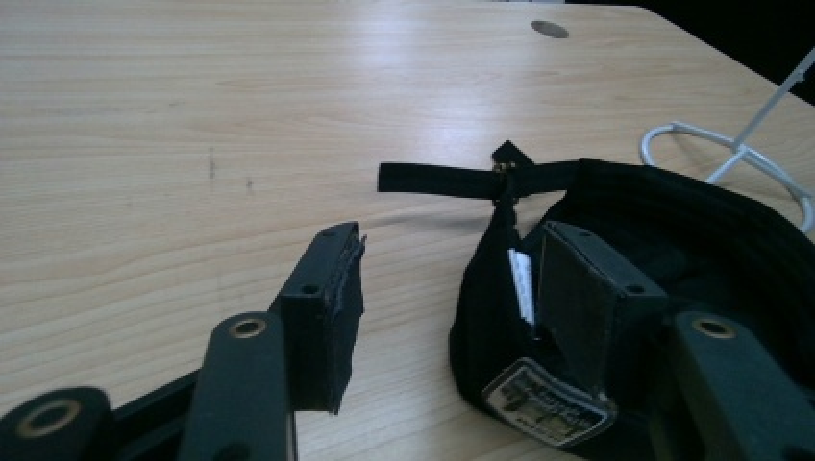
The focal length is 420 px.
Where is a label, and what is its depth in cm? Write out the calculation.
Location: (544, 408)
Endpoints: (496, 380), (598, 432)
Size in pixels = √((598 - 496)² + (432 - 380)²) = 114 px
Physical size ≈ 3.3 cm
Depth = focal length · physical size / size in pixels = 420 · 3.3 / 114 = 12.2 cm
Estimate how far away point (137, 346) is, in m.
0.176
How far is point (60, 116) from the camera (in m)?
0.263
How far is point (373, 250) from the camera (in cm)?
23.3
